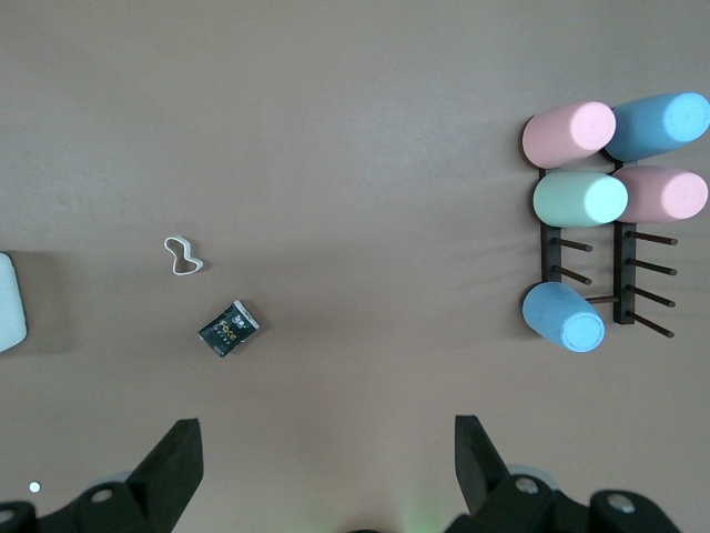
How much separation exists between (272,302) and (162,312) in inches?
6.64

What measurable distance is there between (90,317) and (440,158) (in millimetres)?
574

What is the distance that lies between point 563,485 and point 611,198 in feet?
1.590

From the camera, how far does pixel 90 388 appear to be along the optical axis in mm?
671

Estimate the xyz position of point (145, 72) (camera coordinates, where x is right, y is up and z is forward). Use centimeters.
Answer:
(-29.0, 26.8, 58.3)

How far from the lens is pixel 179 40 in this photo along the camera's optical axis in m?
0.575

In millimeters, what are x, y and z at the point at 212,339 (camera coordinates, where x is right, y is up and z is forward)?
(-220, -107, 648)

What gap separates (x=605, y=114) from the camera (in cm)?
46.3

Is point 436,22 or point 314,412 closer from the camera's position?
point 436,22

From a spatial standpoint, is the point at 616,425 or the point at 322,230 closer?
the point at 322,230

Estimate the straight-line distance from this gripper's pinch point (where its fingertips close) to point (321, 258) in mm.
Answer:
473

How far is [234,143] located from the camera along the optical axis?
0.600 m

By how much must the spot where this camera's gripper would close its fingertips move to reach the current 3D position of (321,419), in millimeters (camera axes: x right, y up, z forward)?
(-47, -179, 514)

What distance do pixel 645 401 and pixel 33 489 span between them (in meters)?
0.999

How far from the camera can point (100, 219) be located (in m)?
0.622

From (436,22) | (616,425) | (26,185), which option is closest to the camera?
(436,22)

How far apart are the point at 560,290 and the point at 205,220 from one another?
50.8cm

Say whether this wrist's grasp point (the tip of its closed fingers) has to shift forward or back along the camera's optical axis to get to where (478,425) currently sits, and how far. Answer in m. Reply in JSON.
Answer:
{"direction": "back", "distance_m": 0.024}

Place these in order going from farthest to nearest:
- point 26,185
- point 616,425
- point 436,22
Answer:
point 616,425 → point 26,185 → point 436,22

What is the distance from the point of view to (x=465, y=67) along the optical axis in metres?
0.576

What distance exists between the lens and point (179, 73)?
583mm

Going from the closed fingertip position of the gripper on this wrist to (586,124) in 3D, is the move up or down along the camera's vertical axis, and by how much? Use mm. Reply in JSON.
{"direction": "up", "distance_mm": 217}

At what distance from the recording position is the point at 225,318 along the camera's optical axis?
0.642m

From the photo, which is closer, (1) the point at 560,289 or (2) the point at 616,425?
(1) the point at 560,289

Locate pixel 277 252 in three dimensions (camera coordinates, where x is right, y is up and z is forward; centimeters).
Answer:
(-11.7, 2.3, 62.8)

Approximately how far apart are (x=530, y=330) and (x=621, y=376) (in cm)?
16.5

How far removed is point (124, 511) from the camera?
3.83 inches
